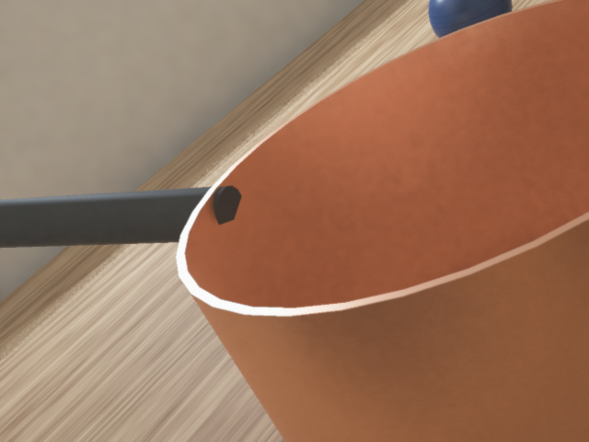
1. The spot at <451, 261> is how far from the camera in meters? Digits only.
0.445
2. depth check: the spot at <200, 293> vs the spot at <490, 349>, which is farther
spot at <200, 293>
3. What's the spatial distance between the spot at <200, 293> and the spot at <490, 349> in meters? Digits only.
0.095
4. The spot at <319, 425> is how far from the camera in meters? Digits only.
0.284
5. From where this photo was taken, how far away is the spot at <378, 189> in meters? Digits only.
0.426
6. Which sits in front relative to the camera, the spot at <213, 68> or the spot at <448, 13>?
spot at <448, 13>
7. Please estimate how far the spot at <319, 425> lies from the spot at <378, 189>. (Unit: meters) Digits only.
0.164
